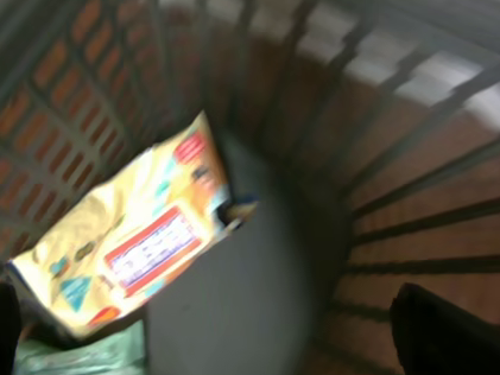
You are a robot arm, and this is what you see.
Question: Suppose the image is mirrored across its horizontal midline. Is the snack bag @ (143, 223) then right or left of centre?
Answer: Left

Question: Assuming grippers parked at each side edge of the image and the closer one picks things up, will the left gripper pick up the snack bag @ (143, 223)?
Answer: Yes

